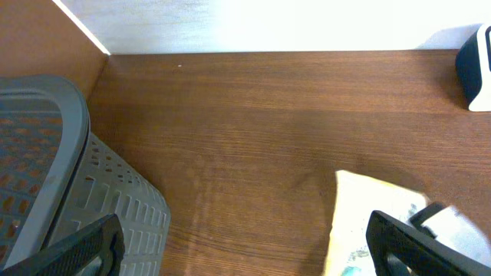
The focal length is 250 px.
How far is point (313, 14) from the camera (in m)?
0.467
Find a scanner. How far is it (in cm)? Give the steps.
Position in the image: (478, 69)
Opposite edges: (473, 34), (473, 110)
Apparent span = 110 - 34 = 76 px
Real span: about 13.0 cm
Depth = focal length * real span / apparent span = 250 * 13.0 / 76 = 42.8 cm
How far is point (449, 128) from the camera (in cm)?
41.9
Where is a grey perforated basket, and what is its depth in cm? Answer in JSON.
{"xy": [69, 176], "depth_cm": 17.5}
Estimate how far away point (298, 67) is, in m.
0.531
